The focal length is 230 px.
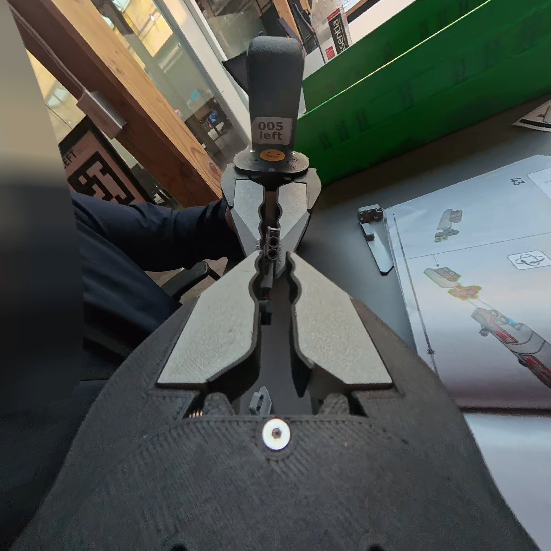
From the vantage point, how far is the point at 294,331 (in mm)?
80

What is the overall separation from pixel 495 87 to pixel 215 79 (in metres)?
4.955

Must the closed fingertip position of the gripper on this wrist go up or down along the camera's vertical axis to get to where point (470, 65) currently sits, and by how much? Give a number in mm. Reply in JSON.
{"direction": "up", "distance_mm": 183}

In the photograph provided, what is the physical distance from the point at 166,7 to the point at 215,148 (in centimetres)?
181.8

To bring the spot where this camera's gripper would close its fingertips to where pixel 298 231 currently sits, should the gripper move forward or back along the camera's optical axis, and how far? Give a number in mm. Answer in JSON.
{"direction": "forward", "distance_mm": 22}

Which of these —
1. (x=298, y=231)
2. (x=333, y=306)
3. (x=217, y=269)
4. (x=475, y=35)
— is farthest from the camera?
(x=217, y=269)

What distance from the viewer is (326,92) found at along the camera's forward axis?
1.339 ft

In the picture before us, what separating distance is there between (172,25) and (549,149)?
16.101 feet

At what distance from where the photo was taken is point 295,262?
121mm

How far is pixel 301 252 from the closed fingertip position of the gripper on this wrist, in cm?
14.1

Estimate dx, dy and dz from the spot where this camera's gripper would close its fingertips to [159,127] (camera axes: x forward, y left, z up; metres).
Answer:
(0.635, 0.396, 0.490)

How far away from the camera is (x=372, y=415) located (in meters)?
0.057

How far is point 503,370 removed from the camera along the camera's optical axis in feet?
0.370

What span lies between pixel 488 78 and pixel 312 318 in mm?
315

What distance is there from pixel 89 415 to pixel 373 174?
348 mm

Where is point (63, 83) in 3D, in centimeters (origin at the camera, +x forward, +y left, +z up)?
(72.0, 66.0, 59.6)

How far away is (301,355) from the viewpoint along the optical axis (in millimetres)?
72

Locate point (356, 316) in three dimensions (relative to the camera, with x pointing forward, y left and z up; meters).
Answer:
(0.087, -0.030, -0.015)

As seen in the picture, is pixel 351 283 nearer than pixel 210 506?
No

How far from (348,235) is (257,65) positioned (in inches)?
6.78

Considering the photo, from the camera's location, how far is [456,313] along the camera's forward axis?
136mm

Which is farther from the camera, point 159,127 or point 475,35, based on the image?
point 159,127

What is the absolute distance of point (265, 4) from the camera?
15.900ft

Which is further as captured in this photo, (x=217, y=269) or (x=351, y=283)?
(x=217, y=269)

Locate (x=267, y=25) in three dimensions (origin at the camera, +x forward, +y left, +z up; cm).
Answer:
(477.0, 17.5, 515.5)

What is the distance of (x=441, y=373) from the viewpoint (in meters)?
0.125

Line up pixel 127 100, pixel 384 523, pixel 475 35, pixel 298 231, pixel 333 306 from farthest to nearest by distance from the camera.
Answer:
pixel 127 100
pixel 475 35
pixel 298 231
pixel 333 306
pixel 384 523
